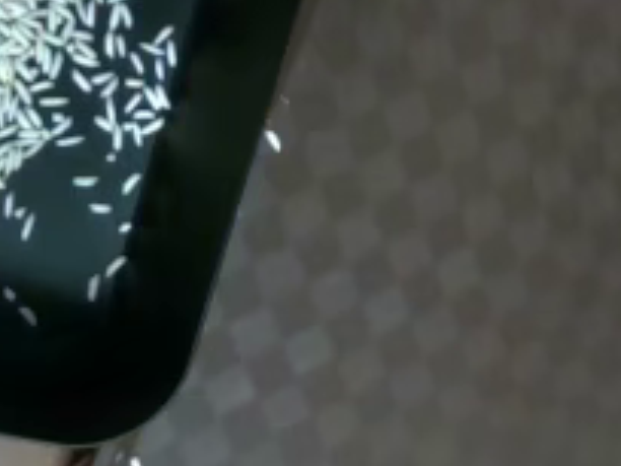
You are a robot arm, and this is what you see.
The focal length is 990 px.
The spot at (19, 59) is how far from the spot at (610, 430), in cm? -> ~22.0 cm
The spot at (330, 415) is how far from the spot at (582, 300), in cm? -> ~8.8 cm
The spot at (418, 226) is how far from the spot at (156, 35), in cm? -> ~9.5 cm
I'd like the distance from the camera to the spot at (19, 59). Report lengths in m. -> ~0.230 m
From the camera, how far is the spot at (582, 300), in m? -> ~0.320 m
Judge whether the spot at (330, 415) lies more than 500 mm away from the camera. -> No
